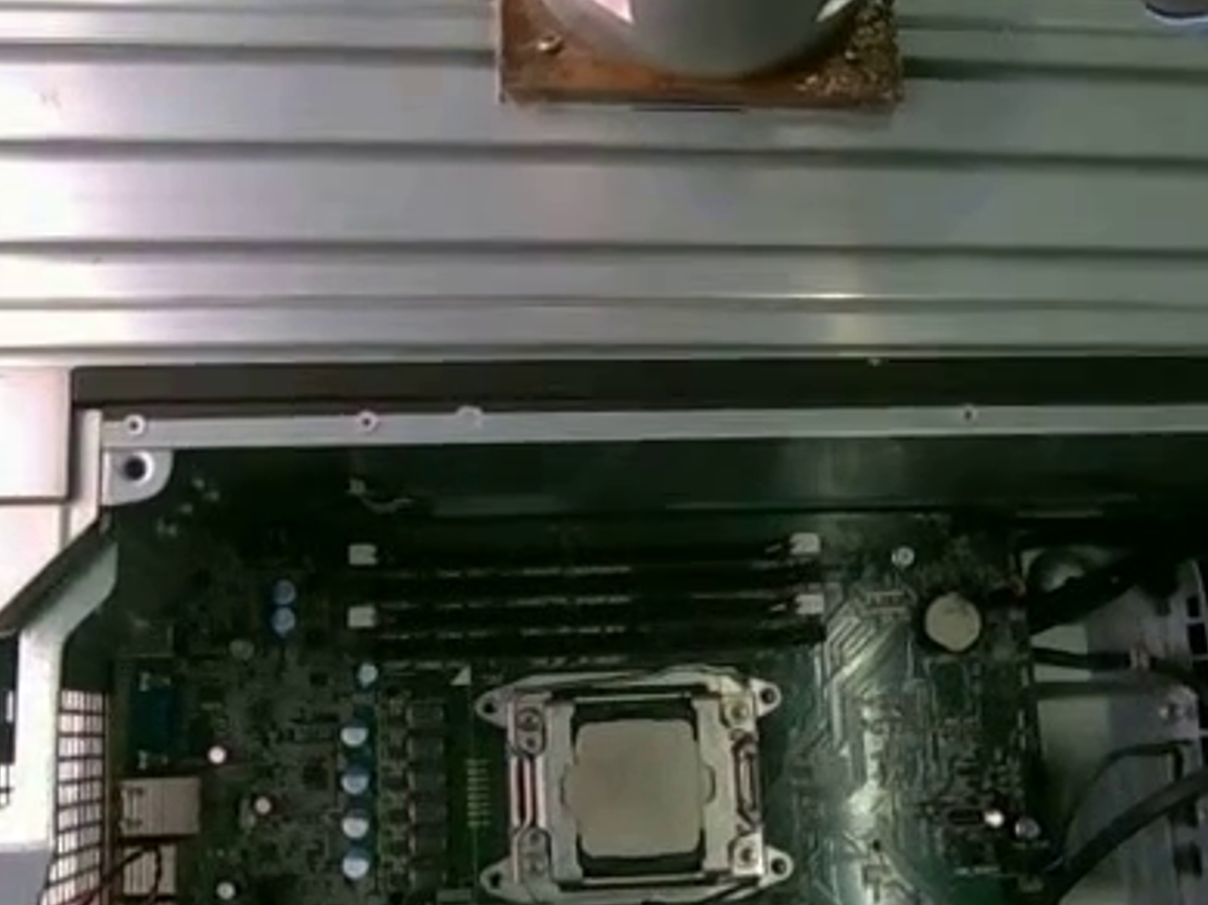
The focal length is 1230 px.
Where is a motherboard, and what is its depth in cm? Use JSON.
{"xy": [422, 742], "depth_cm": 40.3}
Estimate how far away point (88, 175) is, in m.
0.457
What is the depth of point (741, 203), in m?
0.480
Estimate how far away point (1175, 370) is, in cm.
29.1
